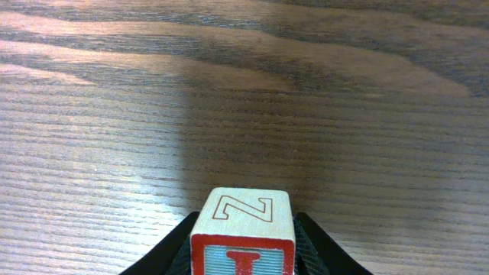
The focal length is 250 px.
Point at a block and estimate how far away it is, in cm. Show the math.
Pixel: (241, 235)
Edge pixels: (192, 231), (293, 231)
Size in pixels = 293 − 192 = 101 px
Actual size ≈ 2.9 cm
Depth = focal length × actual size / size in pixels = 250 × 2.9 / 101 = 7.2 cm
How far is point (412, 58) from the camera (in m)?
0.08
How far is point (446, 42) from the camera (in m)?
0.08
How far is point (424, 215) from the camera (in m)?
0.09
